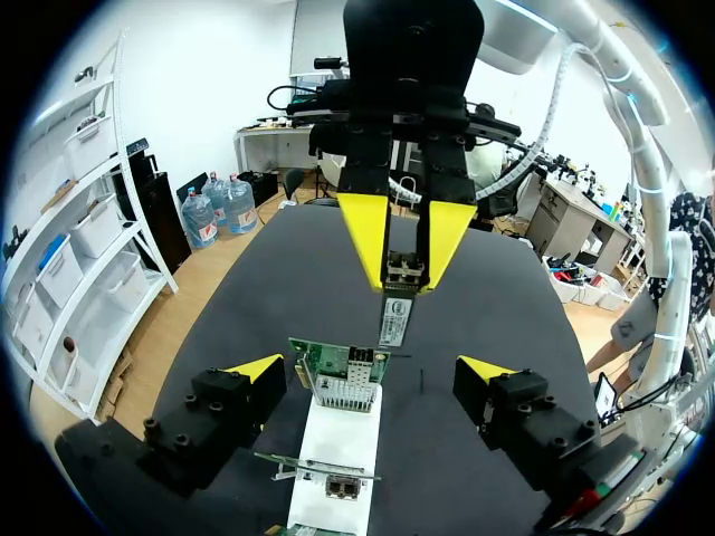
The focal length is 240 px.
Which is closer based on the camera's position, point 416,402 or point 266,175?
point 416,402

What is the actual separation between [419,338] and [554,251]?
1851 mm

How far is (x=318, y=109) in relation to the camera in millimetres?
126

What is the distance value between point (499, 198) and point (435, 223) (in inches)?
71.13

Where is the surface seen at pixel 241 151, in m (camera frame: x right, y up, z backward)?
(-1.452, 1.394, -2.144)

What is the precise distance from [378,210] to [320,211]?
0.471 metres

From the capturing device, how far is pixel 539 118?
71.57 inches

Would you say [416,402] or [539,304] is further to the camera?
[539,304]

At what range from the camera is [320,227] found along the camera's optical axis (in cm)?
50.7

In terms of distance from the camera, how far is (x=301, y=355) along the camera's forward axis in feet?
0.488

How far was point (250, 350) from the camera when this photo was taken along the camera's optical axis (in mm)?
278

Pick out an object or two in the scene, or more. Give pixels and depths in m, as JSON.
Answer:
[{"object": "end network card", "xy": [332, 383], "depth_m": 0.172}, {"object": "optical module", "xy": [393, 319], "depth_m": 0.129}, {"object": "network port", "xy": [360, 360], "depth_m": 0.145}]

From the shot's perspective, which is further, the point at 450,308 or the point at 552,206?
the point at 552,206

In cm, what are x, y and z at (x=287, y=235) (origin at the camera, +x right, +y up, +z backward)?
(-17.2, 8.0, -47.3)

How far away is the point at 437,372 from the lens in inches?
11.05

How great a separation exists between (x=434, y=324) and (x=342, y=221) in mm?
316

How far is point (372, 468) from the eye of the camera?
0.585 ft

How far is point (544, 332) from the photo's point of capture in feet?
1.088
